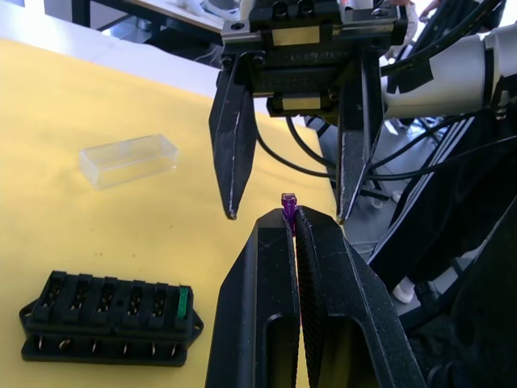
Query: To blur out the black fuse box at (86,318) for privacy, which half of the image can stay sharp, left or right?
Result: Right.
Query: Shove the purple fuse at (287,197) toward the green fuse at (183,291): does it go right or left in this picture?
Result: Left.
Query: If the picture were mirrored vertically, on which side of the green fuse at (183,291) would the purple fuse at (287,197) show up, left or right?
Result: Right.
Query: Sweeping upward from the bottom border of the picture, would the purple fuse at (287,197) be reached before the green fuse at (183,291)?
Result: No.
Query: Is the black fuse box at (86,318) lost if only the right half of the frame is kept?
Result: Yes.
